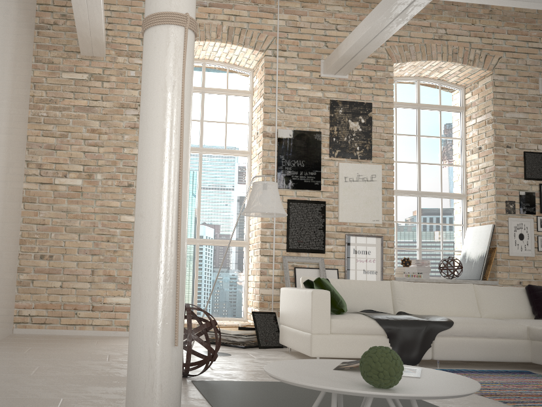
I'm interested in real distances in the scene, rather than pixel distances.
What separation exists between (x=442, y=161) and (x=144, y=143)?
719cm

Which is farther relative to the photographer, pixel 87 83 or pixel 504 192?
pixel 504 192

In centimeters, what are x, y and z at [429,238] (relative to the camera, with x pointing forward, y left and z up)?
(883, -227, -51)

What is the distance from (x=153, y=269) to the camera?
2.43 m

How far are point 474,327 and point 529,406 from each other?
176 cm

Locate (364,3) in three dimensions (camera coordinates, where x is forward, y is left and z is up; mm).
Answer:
(8244, -1255, 2726)

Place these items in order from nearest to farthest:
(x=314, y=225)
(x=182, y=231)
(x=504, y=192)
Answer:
(x=182, y=231), (x=314, y=225), (x=504, y=192)

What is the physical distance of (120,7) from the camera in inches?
290

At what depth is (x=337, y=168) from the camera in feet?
25.8

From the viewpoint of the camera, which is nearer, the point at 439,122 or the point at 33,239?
the point at 33,239

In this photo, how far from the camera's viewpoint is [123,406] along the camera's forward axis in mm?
3205

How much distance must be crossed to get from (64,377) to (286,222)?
4114 millimetres

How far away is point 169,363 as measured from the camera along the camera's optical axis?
7.90ft

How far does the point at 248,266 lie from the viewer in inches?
317

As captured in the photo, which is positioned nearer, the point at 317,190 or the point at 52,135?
the point at 52,135

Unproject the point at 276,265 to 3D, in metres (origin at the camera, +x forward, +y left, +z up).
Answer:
(7.48, -0.06, -0.79)

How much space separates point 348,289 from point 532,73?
4.61 meters

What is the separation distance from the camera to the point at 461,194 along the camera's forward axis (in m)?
8.99

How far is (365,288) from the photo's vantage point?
635 cm

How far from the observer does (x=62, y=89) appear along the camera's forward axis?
7055 millimetres

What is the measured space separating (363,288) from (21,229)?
402 cm

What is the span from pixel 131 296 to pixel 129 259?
4.69 m

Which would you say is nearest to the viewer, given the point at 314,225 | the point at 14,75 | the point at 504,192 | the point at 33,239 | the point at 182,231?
the point at 182,231
